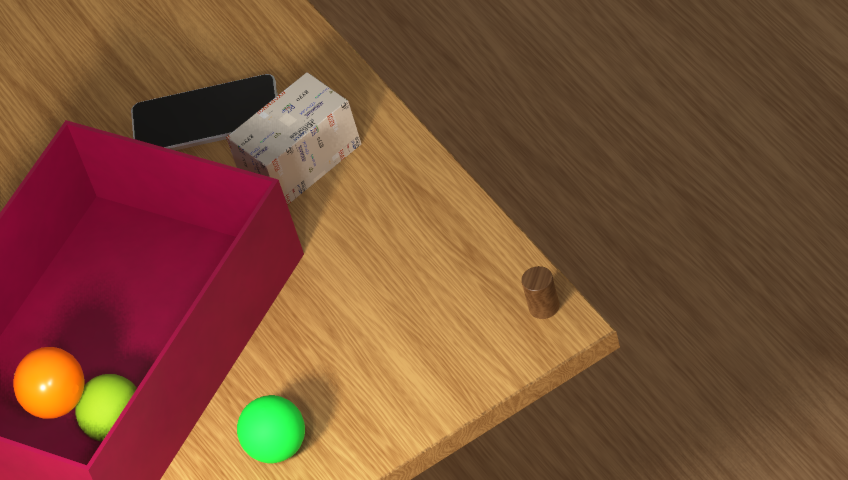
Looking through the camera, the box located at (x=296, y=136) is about 3.37 m away.
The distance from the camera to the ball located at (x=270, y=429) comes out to 3.14 m.
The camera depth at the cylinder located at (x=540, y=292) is 3.21 m.
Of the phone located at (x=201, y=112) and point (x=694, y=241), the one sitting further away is point (x=694, y=241).
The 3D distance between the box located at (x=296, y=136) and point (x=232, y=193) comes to 0.10 m.
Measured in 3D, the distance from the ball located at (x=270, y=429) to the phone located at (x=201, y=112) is 0.49 m.
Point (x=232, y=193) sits 3.32 m from the camera.
